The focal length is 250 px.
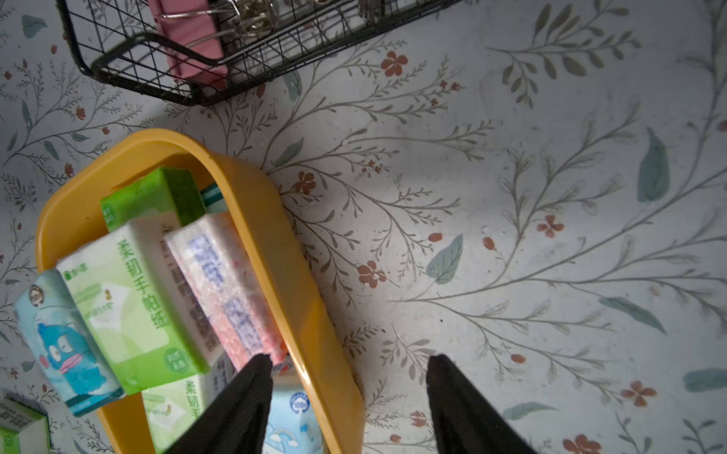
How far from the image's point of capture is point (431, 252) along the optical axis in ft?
0.558

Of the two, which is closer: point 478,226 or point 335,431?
point 335,431

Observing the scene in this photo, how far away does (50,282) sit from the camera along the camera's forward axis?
13.5 cm

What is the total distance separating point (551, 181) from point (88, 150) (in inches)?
14.87

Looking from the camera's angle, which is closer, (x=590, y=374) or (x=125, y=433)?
(x=590, y=374)

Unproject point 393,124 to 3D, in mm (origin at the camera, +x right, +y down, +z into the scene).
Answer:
(27, -59, 165)

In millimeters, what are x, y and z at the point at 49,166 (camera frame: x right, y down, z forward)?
(-306, -52, 257)

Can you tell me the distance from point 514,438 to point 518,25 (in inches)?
7.00

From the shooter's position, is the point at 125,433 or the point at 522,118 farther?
the point at 125,433

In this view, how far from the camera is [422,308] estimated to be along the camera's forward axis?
17.7 centimetres

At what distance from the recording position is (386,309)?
0.184 meters

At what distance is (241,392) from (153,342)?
0.080 m

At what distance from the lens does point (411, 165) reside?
166 millimetres

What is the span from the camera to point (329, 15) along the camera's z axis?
0.539ft

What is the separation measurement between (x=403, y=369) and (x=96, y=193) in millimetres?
235

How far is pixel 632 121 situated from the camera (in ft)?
0.440

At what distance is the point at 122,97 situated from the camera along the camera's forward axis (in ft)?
0.726
